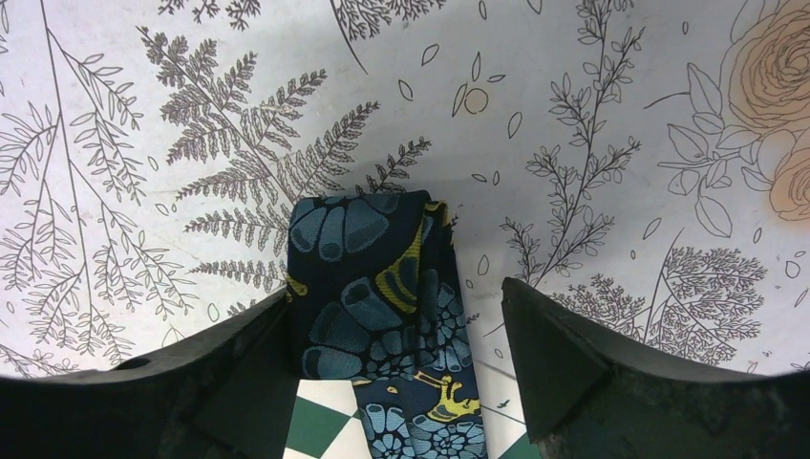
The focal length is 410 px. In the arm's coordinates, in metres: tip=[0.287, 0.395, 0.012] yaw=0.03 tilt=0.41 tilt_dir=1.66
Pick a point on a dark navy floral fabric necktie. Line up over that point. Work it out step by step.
Dark navy floral fabric necktie: at (378, 320)
Spot straight below the gripper: (406, 285)
Gap right in the image ≈ -0.007 m
Gap up in the image ≈ 0.009 m, after correcting for the viewing angle (in raw pixels, the point is below the landing spot)
Image right, in the arm's axes = (cos(yaw), sin(yaw)) = (cos(0.03), sin(0.03)) = (1.000, 0.030)
Image up, in the arm's axes = (-sin(yaw), cos(yaw)) = (-0.030, 1.000)
Move = gap right × image right + gap up × image up = -0.007 × (1.000, 0.030) + 0.009 × (-0.030, 1.000) = (-0.007, 0.009) m
Goal = tip + move = (0.287, 0.395) + (-0.007, 0.009) = (0.280, 0.404) m
Distance to move = √((-0.007)² + 0.009²) = 0.011 m
Already lined up (within 0.02 m)? 0.011 < 0.02, so yes
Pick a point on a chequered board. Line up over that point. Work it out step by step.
Chequered board: at (328, 437)
Spot straight below the gripper: (406, 285)
Gap right in the image ≈ -0.039 m
Gap up in the image ≈ -0.093 m
Image right, in the arm's axes = (cos(yaw), sin(yaw)) = (cos(0.03), sin(0.03)) = (1.000, 0.030)
Image up, in the arm's axes = (-sin(yaw), cos(yaw)) = (-0.030, 1.000)
Move = gap right × image right + gap up × image up = -0.039 × (1.000, 0.030) + (-0.093) × (-0.030, 1.000) = (-0.036, -0.094) m
Goal = tip + move = (0.287, 0.395) + (-0.036, -0.094) = (0.251, 0.301) m
Distance to move = √((-0.036)² + (-0.094)²) = 0.101 m
Already lined up (within 0.02 m)? 0.101 ≥ 0.02, so no
